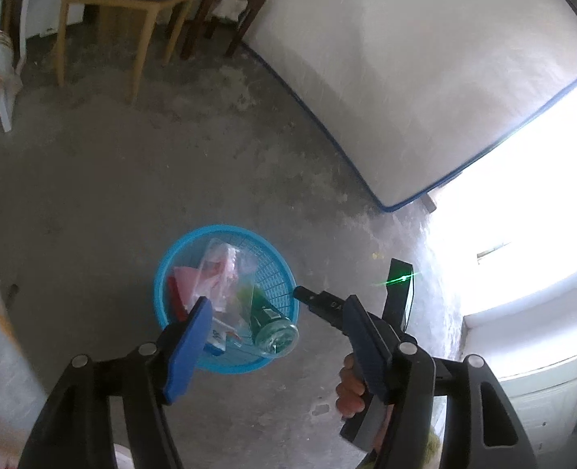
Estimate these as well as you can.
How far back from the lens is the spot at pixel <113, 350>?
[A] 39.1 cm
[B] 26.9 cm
A

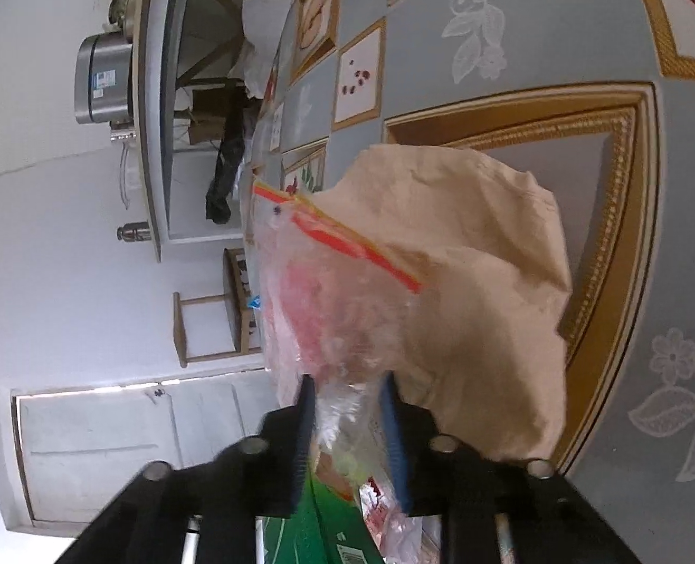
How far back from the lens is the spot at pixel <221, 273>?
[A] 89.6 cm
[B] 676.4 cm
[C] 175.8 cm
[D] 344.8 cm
C

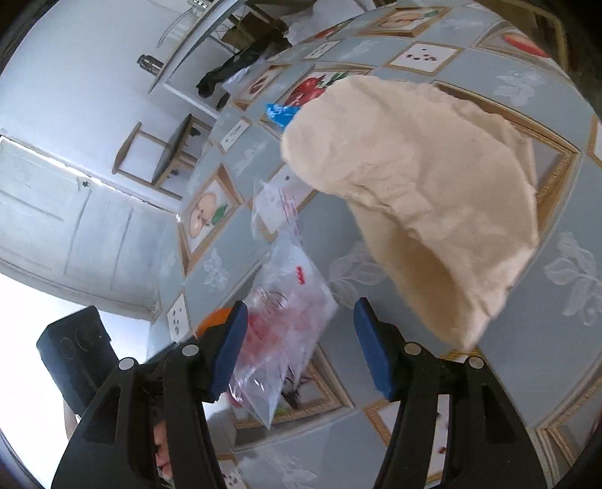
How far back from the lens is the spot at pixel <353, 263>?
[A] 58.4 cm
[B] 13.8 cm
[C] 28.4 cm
B

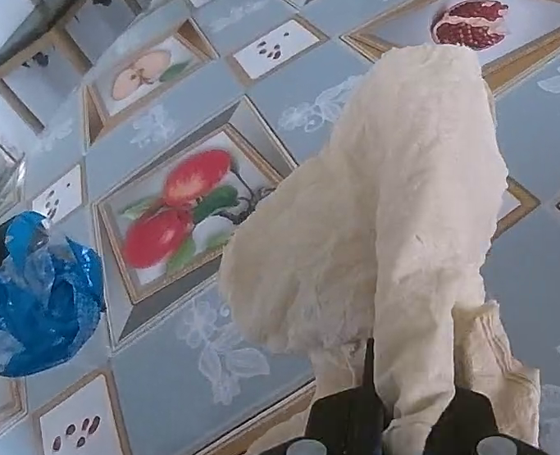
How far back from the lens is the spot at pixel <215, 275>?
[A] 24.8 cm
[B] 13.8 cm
A

